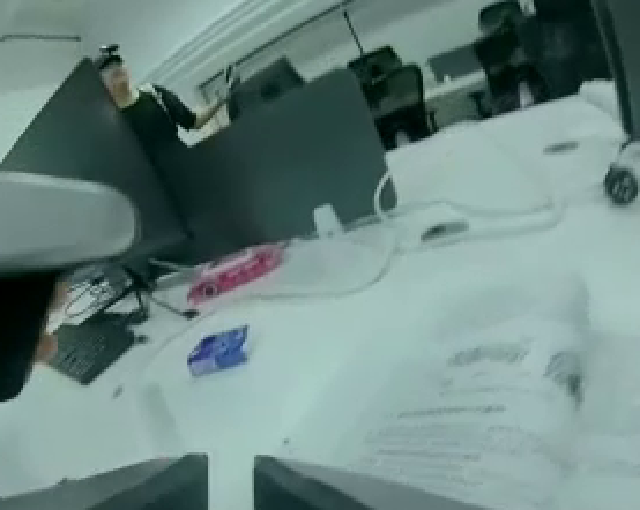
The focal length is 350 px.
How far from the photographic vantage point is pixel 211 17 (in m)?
2.89

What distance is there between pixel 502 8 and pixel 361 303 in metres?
2.67

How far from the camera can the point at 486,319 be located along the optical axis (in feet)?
0.99

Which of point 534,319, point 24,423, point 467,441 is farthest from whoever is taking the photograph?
point 24,423

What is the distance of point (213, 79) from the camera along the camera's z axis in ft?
11.95

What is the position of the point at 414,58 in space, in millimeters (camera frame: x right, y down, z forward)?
(956, -1854, 3218)

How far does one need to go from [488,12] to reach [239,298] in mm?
2678

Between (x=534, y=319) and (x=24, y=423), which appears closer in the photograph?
(x=534, y=319)

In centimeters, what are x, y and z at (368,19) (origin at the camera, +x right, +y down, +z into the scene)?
(54.8, -224.1, 313.5)

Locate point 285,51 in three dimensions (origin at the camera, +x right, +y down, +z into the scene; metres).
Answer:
(-0.277, -2.098, 3.393)

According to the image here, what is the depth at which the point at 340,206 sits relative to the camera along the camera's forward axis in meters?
0.61

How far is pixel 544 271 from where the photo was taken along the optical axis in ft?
1.09

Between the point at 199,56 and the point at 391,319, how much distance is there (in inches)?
142.00

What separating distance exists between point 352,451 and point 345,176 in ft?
1.47

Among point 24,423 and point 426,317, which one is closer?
point 426,317

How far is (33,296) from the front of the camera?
0.363 ft

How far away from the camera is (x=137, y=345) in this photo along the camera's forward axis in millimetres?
525

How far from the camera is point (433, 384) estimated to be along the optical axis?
0.26 m

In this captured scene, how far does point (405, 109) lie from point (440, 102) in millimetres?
652

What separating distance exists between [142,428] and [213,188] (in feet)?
1.52

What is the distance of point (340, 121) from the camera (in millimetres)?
546

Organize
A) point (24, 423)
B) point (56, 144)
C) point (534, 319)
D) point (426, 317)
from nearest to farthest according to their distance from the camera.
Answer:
point (534, 319) → point (426, 317) → point (24, 423) → point (56, 144)

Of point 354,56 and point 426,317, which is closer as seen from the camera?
point 426,317
